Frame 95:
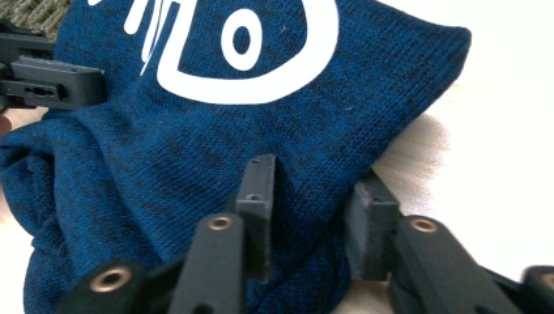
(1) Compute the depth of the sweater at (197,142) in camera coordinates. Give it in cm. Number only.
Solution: 10.7
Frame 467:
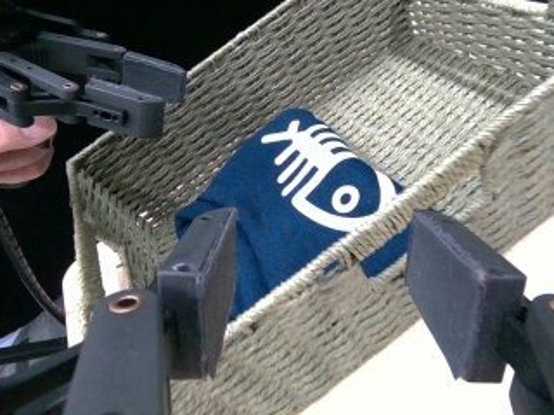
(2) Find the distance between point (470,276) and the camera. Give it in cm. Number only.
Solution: 7.1
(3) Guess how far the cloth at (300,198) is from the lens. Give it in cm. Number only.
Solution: 28.8
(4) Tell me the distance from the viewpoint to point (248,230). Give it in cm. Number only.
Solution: 30.2
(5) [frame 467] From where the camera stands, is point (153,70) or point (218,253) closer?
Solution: point (218,253)
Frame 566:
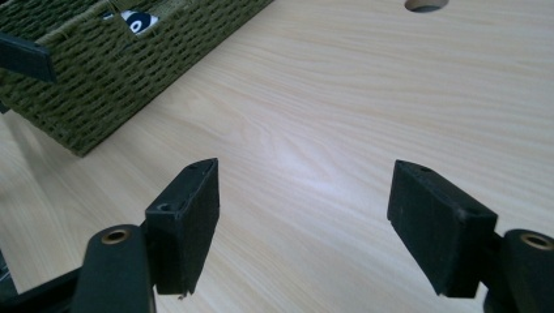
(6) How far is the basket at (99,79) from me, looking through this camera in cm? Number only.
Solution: 32.9
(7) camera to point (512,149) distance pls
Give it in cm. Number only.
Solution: 21.3
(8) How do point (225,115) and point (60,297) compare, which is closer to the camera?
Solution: point (60,297)
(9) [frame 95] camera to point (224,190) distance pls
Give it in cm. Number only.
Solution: 9.9
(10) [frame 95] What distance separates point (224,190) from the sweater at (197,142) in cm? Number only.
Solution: 2.2
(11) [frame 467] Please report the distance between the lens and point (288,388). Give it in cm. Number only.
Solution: 22.5
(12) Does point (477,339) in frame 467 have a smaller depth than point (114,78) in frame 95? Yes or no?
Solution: yes
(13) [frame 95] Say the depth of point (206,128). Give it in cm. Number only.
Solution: 11.2
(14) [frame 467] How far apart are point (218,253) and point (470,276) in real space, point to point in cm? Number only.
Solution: 5.1
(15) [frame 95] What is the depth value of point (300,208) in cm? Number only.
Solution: 7.9
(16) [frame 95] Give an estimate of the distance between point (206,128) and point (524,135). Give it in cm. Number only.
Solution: 11.4
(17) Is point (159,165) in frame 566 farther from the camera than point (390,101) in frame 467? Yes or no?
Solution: no
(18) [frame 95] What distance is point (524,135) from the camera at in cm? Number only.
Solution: 9.8
